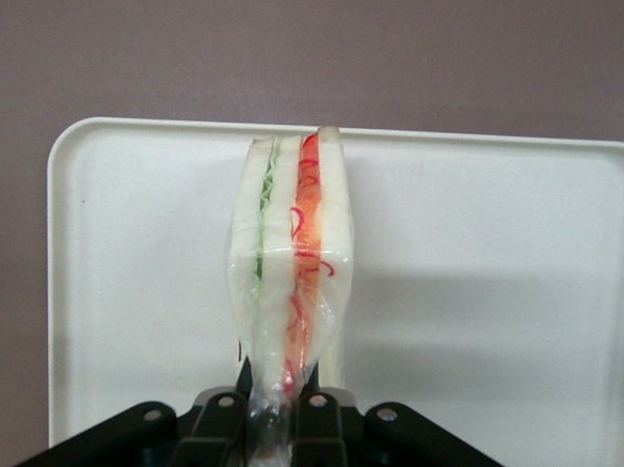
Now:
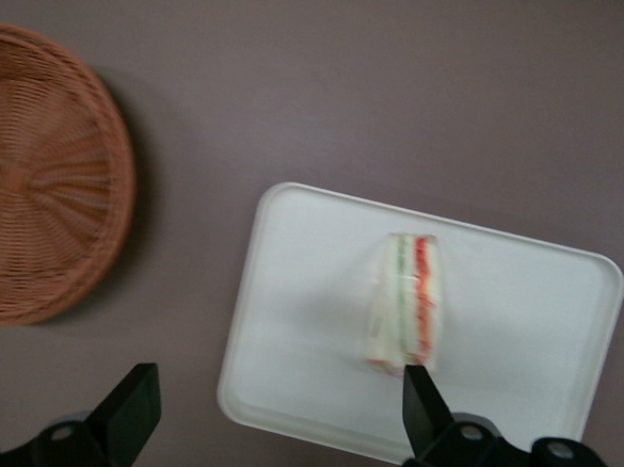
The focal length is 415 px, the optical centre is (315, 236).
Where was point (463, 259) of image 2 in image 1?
[397, 192]
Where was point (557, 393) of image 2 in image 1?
[585, 379]
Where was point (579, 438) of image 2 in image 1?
out of view
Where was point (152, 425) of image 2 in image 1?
on the gripper
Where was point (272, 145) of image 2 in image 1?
[54, 64]
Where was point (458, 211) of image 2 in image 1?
[373, 115]
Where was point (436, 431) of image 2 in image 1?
on the gripper
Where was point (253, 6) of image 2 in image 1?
out of view
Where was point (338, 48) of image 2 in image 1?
out of view
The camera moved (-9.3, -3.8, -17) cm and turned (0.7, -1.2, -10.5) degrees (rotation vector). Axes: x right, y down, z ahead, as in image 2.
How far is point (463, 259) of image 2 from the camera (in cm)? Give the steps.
Same point in image 1: (397, 192)
Lens distortion: small
With the camera's turn undone = (397, 192) rotated by (-0.7, 1.2, 10.5) degrees = (412, 213)
Disparity in x = 412 - 463 = -51 px
Pixels from centre = 412 - 315 = 97 px
Depth = (focal length × move right - pixels from centre × move ahead) / disparity = (415 × (-9.3) - 97 × (-17)) / (-51) = (-3859.5 - (-1649)) / (-51) = -2210.5 / (-51) = 43.3 cm
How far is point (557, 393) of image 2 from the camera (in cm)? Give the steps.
Same point in image 1: (585, 379)
Lens distortion: small
With the camera's turn undone = (585, 379) rotated by (-0.7, 1.2, 10.5) degrees = (567, 435)
Disparity in y = 435 - 393 = 42 px
Pixels from centre = 435 - 236 = 199 px
Depth = (focal length × move down - pixels from centre × move ahead) / disparity = (415 × (-3.8) - 199 × (-17)) / 42 = (-1577 - (-3383)) / 42 = 1806 / 42 = 43.0 cm
